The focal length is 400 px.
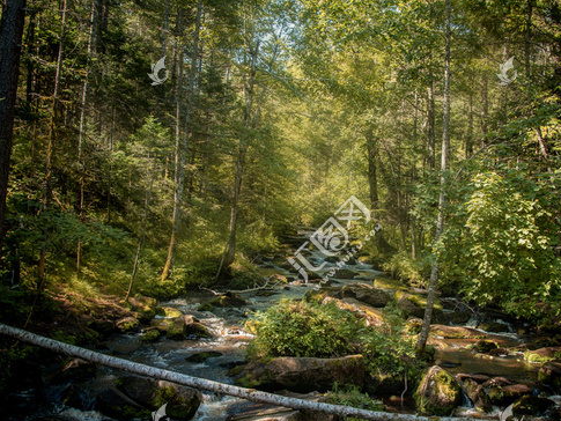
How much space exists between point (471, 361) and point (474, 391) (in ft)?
10.7

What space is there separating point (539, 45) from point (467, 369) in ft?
42.5

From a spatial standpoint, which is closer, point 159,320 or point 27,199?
point 27,199

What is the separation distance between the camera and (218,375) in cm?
1058

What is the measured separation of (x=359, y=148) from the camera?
100ft

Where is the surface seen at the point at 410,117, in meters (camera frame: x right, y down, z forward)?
(8.92, -6.17, 26.66)

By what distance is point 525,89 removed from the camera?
1114 centimetres

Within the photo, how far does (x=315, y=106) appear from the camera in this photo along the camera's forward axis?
31474 millimetres

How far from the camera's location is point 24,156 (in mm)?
14529

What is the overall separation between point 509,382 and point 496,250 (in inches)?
150

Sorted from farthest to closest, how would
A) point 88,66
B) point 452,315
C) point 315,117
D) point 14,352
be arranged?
point 315,117, point 452,315, point 88,66, point 14,352

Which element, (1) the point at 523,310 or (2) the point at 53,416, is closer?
(2) the point at 53,416

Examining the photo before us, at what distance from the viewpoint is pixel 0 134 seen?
7874 millimetres

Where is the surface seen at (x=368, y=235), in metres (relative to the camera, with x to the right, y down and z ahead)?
(6.65, 1.91, 28.76)

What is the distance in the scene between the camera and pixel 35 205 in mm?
10833

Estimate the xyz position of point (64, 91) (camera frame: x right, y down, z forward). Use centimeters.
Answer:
(-662, -363, 1414)

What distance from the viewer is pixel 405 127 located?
25.1 meters

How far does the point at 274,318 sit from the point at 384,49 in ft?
39.5

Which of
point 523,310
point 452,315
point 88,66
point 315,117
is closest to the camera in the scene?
point 523,310

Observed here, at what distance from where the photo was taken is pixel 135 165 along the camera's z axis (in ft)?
56.2

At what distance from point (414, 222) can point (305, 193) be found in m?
18.3

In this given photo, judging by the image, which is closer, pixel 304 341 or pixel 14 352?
pixel 14 352

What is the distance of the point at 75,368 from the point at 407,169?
23.3 metres
